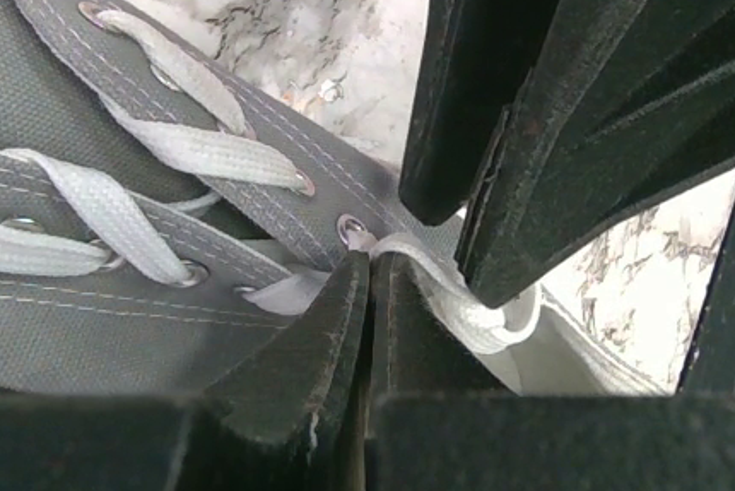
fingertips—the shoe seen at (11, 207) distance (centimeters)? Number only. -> 6.7
